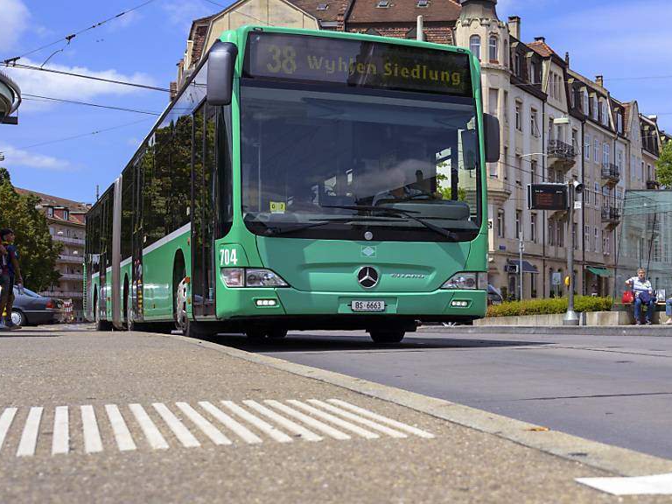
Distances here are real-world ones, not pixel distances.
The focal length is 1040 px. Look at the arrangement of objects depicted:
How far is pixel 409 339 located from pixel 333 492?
12.7m

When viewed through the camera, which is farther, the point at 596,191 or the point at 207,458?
the point at 596,191

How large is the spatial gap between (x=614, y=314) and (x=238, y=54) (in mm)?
19019

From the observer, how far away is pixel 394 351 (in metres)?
10.9

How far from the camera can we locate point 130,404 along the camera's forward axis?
16.0 ft

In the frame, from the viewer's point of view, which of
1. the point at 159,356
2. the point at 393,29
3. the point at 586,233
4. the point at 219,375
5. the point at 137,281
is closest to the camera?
the point at 219,375

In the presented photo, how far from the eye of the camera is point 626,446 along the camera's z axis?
14.8 feet

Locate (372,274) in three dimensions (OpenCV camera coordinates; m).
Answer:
(0.38, 0.23, 10.74)

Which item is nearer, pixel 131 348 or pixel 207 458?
pixel 207 458

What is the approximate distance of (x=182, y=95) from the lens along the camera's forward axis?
536 inches

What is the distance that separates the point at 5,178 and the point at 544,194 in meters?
42.2

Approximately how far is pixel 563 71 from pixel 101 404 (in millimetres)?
70824

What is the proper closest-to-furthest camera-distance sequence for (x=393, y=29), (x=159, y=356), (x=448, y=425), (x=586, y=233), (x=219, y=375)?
1. (x=448, y=425)
2. (x=219, y=375)
3. (x=159, y=356)
4. (x=393, y=29)
5. (x=586, y=233)

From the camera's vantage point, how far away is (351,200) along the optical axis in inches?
421

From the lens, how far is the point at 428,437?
3926 millimetres

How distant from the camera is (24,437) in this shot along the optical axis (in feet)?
12.6

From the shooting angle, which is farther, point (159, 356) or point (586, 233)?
point (586, 233)

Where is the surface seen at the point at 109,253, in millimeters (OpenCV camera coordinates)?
(-4758, 27, 21753)

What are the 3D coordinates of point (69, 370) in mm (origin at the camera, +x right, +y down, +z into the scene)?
(-1724, 767, 6689)

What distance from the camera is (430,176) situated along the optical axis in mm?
10998

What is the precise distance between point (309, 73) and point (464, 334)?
14276 millimetres

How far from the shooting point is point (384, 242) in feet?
35.3

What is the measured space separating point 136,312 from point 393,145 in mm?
7745
